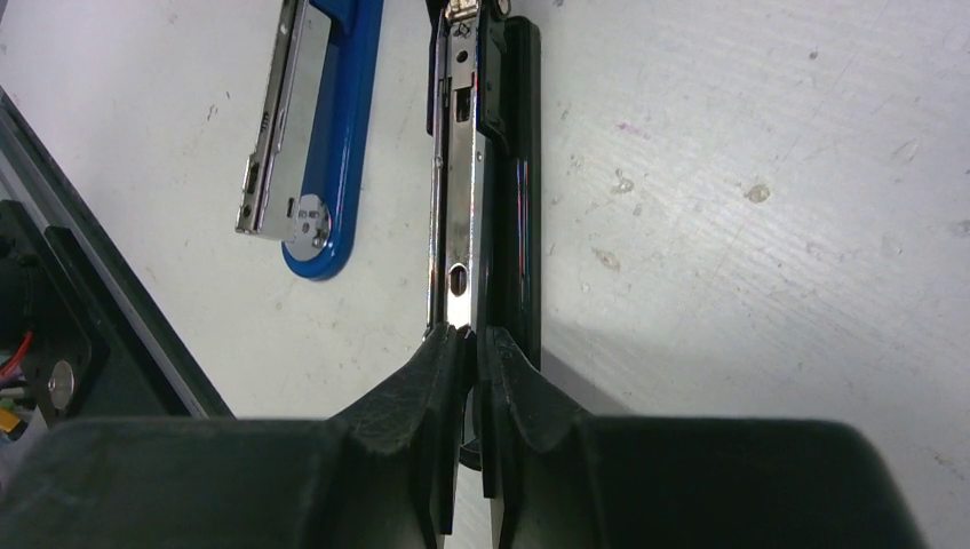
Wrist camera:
how far sideways is the blue stapler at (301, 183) from the tool tip
In inches, please. Just the number. Count right as positive.
=> -2.7
Tell me whether the jaws would still fall short of the blue stapler once pushed 7 inches along their axis. True or false?
=> false
